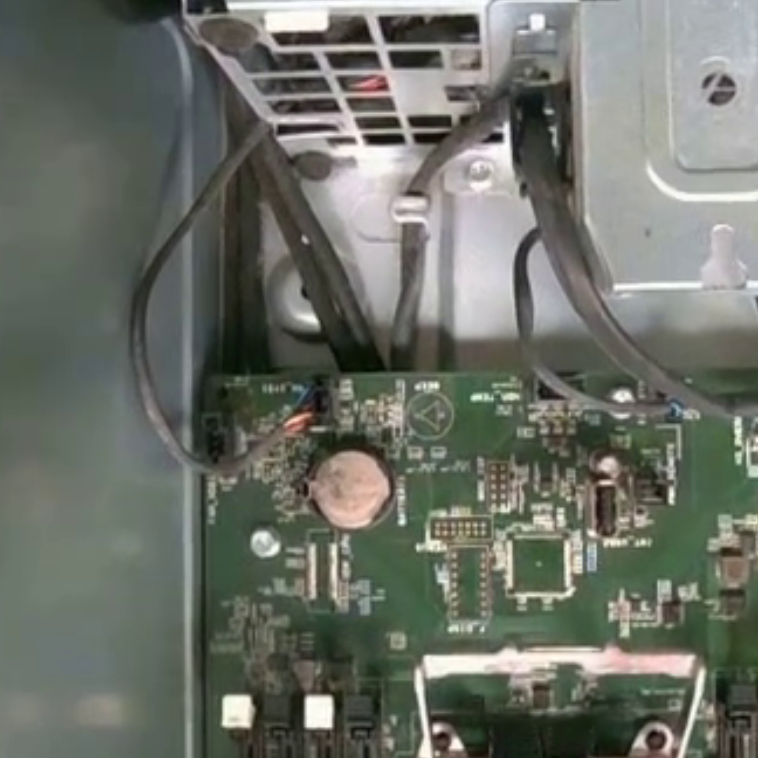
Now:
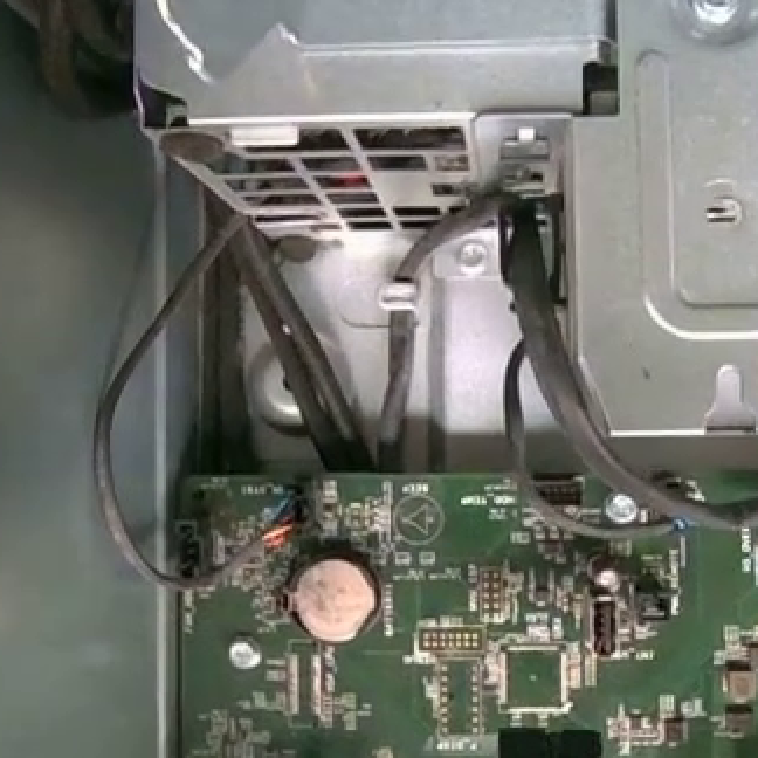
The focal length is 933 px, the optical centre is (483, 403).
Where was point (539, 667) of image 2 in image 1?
[544, 554]
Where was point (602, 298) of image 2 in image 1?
[607, 164]
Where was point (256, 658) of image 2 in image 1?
[276, 547]
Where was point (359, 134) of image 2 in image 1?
[383, 23]
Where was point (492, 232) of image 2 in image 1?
[501, 143]
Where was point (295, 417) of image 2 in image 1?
[313, 324]
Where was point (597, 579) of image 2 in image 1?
[599, 467]
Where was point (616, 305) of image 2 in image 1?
[620, 171]
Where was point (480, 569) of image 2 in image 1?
[488, 462]
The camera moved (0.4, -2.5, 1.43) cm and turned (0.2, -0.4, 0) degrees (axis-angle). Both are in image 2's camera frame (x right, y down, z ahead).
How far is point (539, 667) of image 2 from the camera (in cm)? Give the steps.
In image 1: (544, 554)
Lens distortion: small
With the camera's turn undone = (544, 554) rotated by (-0.2, 0.4, 0) degrees = (551, 557)
Shift in y = 557 - 667 = -110 px
Pixels from centre = 557 - 403 = 154 px
Depth = (focal length × move down - pixels from centre × move ahead) / shift = (933 × (-2.5) - 154 × 1.43) / (-110) = (-2332.5 - 220.22) / (-110) = -2552.72 / (-110) = 23.2 cm
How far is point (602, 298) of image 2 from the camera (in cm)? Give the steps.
In image 1: (607, 164)
Lens distortion: small
With the camera's turn undone = (607, 164) rotated by (-0.2, 0.4, 0) degrees = (614, 167)
Shift in y = 167 - 298 = -131 px
Pixels from centre = 167 - 403 = -236 px
Depth = (focal length × move down - pixels from centre × move ahead) / shift = (933 × (-2.5) - (-236) × 1.43) / (-131) = (-2332.5 - (-337.48)) / (-131) = -1995.02 / (-131) = 15.2 cm
